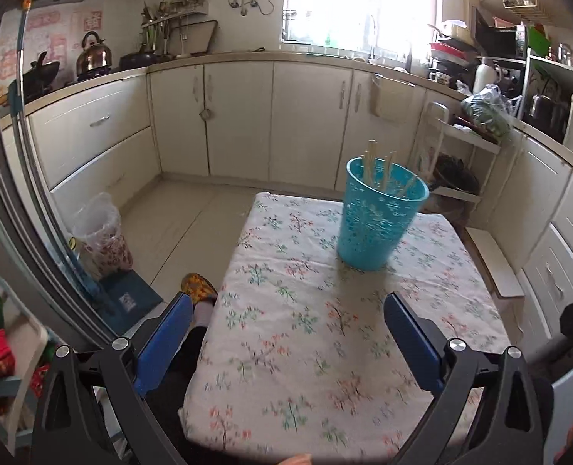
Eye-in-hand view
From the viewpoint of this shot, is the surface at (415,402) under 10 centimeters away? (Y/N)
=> N
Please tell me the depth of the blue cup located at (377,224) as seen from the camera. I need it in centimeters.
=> 31.7 centimeters
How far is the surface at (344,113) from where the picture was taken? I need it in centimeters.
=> 99.1 centimeters
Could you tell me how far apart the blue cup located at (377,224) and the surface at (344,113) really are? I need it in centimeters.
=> 88.0 centimeters
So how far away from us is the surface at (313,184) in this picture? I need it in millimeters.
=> 1267 millimeters
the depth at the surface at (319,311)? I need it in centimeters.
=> 32.3 centimeters
